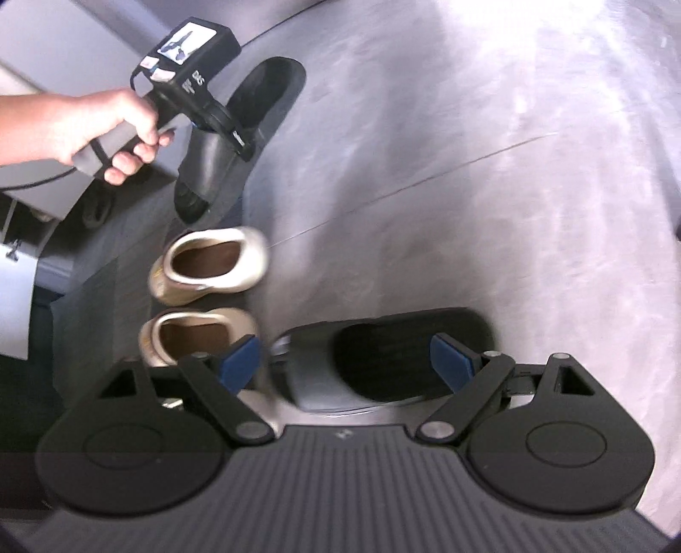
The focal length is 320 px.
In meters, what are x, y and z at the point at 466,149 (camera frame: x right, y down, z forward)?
(0.174, -0.170, 0.410)

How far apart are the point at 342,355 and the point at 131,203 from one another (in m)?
0.800

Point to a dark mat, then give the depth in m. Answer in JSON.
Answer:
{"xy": [107, 298], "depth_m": 0.679}

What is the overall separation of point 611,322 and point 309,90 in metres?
0.657

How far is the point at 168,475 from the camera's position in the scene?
4.0cm

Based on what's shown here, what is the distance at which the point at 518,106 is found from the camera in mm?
397

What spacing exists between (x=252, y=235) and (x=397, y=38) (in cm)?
51.1

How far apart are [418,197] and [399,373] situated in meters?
0.230

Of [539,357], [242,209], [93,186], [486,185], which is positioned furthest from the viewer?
[93,186]

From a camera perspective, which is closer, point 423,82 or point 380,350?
point 380,350

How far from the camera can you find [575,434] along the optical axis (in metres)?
0.046

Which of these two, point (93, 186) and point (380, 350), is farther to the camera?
point (93, 186)

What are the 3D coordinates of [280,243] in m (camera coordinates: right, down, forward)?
(-0.099, -0.038, 0.482)

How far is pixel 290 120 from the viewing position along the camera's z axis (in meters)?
0.567

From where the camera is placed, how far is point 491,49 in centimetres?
44.5

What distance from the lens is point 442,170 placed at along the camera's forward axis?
41.5 cm

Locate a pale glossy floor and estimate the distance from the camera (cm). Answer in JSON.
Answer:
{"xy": [468, 128], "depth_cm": 41.7}

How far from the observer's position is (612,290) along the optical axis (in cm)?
28.9

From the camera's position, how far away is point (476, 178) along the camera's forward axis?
1.287 feet
